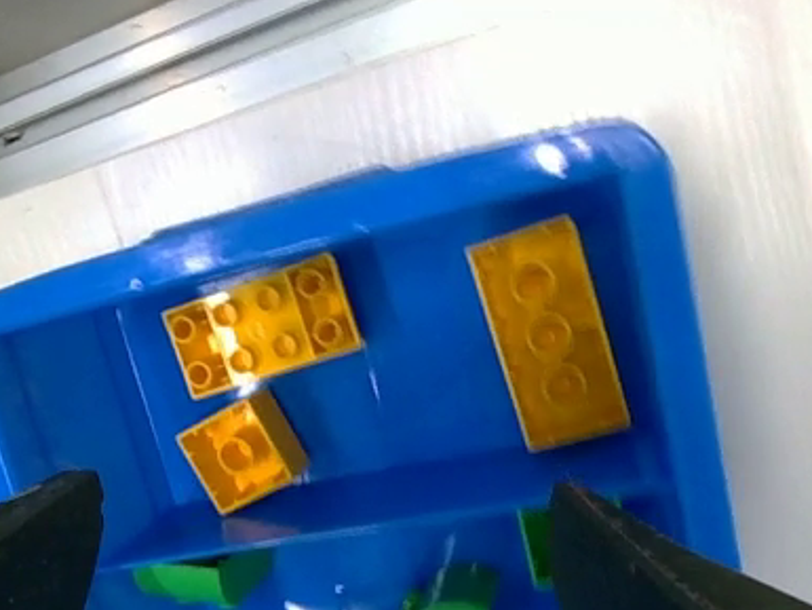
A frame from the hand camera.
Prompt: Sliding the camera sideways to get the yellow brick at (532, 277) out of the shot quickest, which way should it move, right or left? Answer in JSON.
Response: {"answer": "left"}

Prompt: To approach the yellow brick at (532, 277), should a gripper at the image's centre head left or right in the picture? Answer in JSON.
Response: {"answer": "right"}

